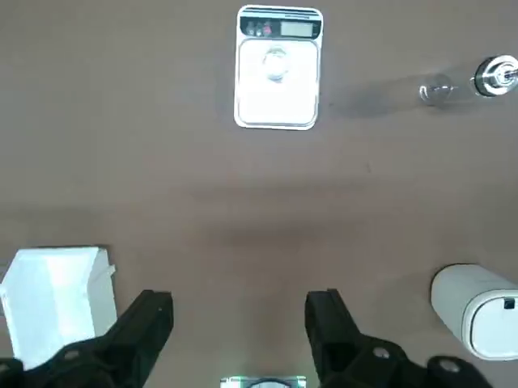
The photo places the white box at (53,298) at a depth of 622 mm.
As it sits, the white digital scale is 34 mm tall.
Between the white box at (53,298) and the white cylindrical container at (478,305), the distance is 794 mm.
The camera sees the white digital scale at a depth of 538 mm.
